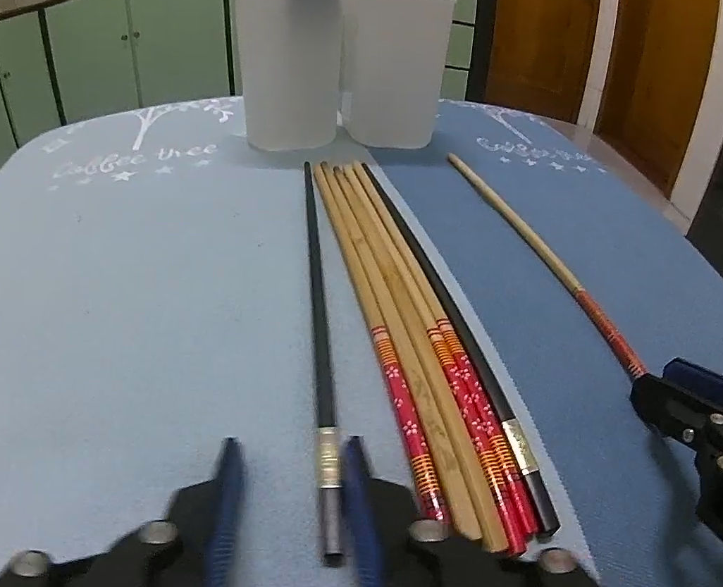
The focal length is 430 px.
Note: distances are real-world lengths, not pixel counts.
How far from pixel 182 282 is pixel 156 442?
0.080 metres

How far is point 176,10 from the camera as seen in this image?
1522mm

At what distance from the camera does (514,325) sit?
18.0 centimetres

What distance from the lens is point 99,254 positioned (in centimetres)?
19.1

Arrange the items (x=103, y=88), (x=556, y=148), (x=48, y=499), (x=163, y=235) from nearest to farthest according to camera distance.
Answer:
1. (x=48, y=499)
2. (x=163, y=235)
3. (x=556, y=148)
4. (x=103, y=88)

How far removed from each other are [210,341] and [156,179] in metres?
0.158

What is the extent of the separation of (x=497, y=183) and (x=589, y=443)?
0.200 metres

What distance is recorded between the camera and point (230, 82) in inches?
70.88

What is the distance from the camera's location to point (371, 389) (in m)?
0.146

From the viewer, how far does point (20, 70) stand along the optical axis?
1.305 m

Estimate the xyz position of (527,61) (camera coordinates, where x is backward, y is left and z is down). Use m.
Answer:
(-2.291, -1.084, -1.454)

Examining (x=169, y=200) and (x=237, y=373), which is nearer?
(x=237, y=373)

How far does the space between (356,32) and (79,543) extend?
308 mm

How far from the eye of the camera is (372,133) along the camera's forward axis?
30.9cm

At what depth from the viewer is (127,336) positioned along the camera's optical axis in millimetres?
152

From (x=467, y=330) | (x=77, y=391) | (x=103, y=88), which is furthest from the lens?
(x=103, y=88)

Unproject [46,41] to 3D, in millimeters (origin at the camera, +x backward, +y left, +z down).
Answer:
(-1440, 1456, -1326)

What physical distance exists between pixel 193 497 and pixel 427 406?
3.16 inches

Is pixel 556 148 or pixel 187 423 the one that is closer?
pixel 187 423

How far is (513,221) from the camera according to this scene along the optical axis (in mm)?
245

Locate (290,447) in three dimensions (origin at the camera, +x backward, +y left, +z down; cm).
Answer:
(-12.6, 2.1, 4.7)

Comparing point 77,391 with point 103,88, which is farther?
point 103,88

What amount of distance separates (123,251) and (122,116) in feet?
0.822
